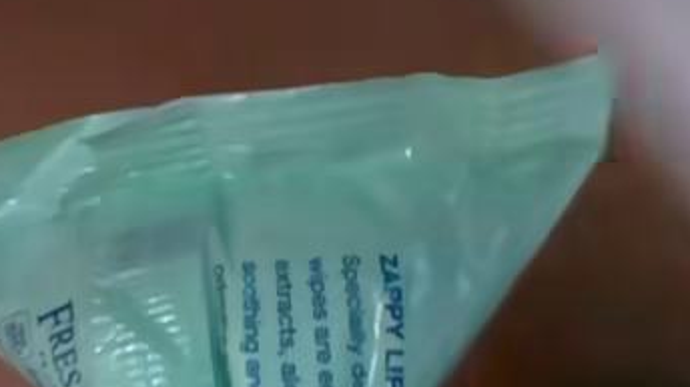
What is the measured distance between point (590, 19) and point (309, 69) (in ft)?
0.728

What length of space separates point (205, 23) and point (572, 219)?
0.887 feet

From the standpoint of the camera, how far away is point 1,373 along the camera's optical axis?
295mm

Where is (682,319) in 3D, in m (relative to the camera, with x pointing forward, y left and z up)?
(0.481, -0.231, -0.086)

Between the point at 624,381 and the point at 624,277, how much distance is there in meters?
0.067

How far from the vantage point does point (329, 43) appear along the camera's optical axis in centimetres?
38.3

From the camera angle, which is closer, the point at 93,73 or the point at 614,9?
the point at 93,73

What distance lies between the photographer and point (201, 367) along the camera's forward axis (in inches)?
2.27

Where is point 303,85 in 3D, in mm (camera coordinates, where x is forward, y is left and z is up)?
(373, 24, 63)

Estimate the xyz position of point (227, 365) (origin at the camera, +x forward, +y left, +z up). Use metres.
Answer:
(0.058, 0.010, -0.015)

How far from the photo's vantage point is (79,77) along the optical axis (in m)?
0.320

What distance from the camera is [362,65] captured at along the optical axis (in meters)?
0.390

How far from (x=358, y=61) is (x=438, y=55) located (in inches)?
2.25

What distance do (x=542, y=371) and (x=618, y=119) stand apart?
0.184 m

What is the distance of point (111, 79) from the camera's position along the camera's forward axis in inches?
12.89

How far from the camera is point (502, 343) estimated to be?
41.7 centimetres

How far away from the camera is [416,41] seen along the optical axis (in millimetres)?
409

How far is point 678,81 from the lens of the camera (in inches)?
18.27

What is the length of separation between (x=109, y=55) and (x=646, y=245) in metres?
0.376
